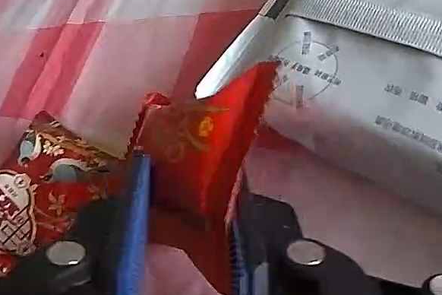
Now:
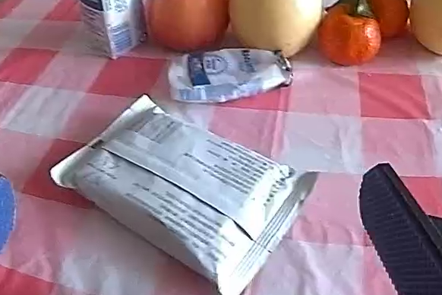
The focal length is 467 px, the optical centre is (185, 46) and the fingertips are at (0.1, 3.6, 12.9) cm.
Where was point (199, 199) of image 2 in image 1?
out of view
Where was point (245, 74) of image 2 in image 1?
out of view
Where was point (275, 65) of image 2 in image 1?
out of view
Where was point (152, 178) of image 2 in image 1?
[424, 66]
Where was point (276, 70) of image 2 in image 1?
out of view
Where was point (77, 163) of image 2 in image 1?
[247, 60]
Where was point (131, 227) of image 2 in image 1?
[393, 188]
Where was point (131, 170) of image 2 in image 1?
[369, 56]
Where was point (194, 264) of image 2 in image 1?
out of view
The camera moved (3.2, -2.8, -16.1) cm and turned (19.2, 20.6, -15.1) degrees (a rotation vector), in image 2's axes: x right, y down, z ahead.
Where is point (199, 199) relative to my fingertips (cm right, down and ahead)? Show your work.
Match in image 1: out of view, so can't triangulate
Depth by eye ≈ 25.3 cm
Right of the camera ≈ 0.8 cm
Down from the camera ≈ 8.7 cm
Offset = (right, down, depth) − fingertips = (0.8, 8.7, 25.3) − (0.1, 3.6, 12.9) = (0.7, 5.1, 12.4) cm
Would the fingertips close on that exact spot? no
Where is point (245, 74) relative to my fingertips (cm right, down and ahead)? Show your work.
Match in image 1: out of view, so can't triangulate
Depth by eye ≈ 34.8 cm
Right of the camera = (x − centre x) × depth ÷ focal length = (245 − 185) × 34.8 ÷ 467 = 4.5 cm
Down from the camera = (y − centre y) × depth ÷ focal length = (74 − 46) × 34.8 ÷ 467 = 2.1 cm
Offset = (right, down, depth) − fingertips = (4.5, 2.1, 34.8) − (0.1, 3.6, 12.9) = (4.4, -1.5, 21.9) cm
Would the fingertips close on that exact spot? no
